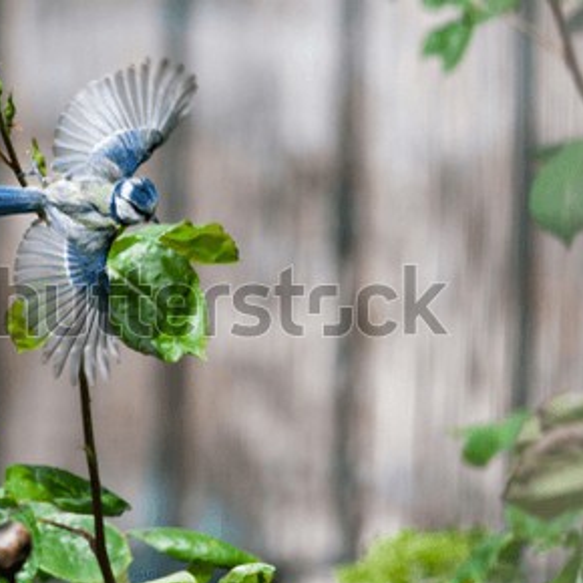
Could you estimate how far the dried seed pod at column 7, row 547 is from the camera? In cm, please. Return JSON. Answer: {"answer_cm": 103.7}
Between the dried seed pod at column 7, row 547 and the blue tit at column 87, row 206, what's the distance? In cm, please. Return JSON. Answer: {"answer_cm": 18.8}
